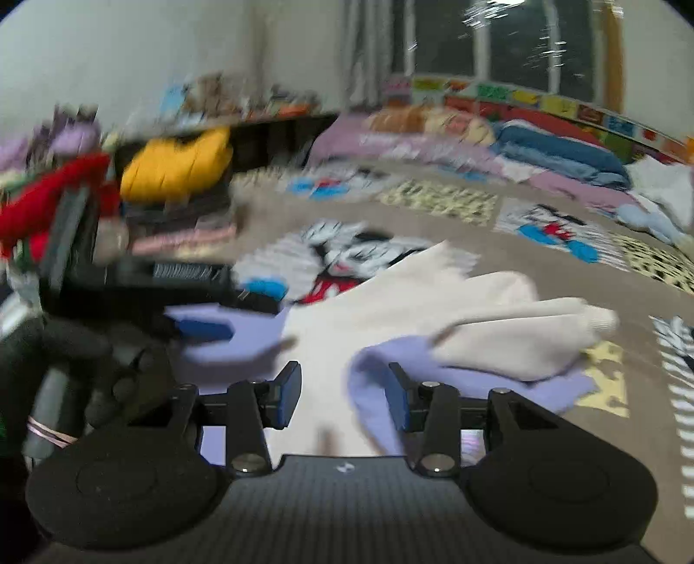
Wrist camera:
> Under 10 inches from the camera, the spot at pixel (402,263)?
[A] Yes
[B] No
[B]
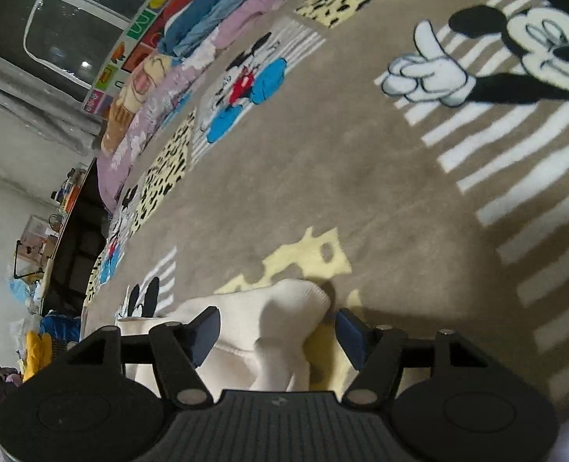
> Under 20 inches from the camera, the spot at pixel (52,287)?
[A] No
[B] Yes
[A]
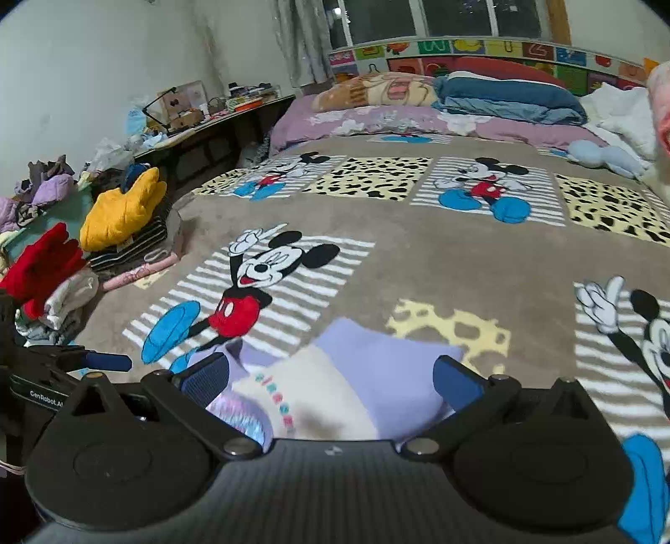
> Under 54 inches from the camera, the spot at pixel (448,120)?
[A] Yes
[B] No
[A]
